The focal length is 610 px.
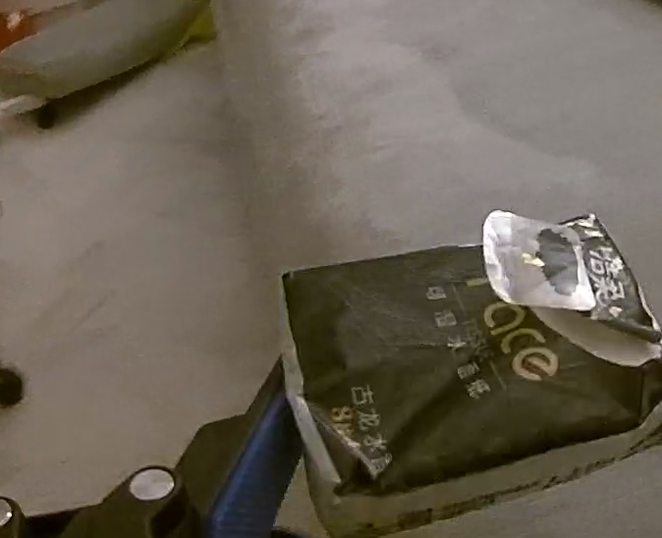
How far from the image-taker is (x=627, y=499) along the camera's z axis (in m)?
0.16

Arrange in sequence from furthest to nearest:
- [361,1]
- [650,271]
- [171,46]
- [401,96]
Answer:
[171,46] > [361,1] > [401,96] > [650,271]

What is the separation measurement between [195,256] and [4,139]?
608 mm

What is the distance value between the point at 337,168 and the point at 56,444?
56.5cm

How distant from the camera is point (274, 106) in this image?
1.400 ft

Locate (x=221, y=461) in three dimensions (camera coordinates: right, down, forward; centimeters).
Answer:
(-1.8, 2.9, 8.9)

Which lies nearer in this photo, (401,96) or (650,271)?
(650,271)

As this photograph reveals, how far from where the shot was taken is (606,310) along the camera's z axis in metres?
0.11

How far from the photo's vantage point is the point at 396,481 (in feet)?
0.29

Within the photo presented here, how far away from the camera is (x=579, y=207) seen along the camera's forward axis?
0.24 m

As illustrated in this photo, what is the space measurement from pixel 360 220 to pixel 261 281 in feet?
1.78

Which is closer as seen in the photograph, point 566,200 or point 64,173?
point 566,200

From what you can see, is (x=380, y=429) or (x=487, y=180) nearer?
(x=380, y=429)

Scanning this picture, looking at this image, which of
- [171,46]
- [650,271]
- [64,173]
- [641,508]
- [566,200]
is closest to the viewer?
[641,508]

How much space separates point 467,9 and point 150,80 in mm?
981

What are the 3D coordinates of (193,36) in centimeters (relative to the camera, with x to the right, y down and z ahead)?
(-34.2, -52.1, 131.7)

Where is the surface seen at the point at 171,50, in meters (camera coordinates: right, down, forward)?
(-0.383, -0.474, 1.279)

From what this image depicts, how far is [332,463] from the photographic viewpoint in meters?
0.09

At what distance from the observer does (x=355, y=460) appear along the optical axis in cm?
9.2

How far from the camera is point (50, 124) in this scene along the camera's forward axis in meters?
1.13

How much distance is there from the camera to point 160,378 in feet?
2.36

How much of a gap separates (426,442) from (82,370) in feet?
2.42

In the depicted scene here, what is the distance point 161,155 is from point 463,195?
33.86 inches
